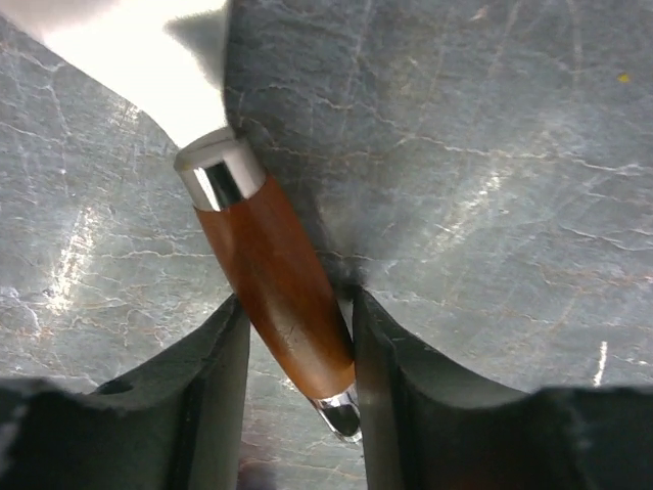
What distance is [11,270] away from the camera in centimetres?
13.5

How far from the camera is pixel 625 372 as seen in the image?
194 mm

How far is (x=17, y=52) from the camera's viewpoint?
0.308 ft

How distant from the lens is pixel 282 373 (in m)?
0.18

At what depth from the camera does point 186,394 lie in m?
0.07

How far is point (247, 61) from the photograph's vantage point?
0.324 feet

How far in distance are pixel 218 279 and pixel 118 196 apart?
4.1 cm

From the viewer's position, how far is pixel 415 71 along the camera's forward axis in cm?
10.3

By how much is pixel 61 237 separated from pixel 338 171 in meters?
0.08

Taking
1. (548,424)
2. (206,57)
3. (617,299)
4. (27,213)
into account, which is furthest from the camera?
(617,299)

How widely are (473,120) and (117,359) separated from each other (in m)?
0.15

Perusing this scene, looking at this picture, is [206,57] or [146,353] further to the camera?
[146,353]

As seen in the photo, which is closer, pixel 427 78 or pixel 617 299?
pixel 427 78

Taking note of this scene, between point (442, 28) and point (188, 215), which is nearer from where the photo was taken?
point (442, 28)

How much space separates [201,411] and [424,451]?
36mm

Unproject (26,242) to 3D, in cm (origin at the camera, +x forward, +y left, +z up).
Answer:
(12.8, 9.0, 0.1)

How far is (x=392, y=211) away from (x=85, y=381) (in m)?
0.14

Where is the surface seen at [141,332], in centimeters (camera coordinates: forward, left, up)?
(15.9, 6.8, -3.2)

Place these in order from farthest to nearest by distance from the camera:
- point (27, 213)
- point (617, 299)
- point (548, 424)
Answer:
point (617, 299), point (27, 213), point (548, 424)

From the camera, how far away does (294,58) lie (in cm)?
9.9

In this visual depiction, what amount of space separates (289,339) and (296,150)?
0.176ft

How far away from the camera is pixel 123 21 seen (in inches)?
3.48

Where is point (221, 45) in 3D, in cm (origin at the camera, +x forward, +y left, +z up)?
(9.4, 2.3, 4.3)
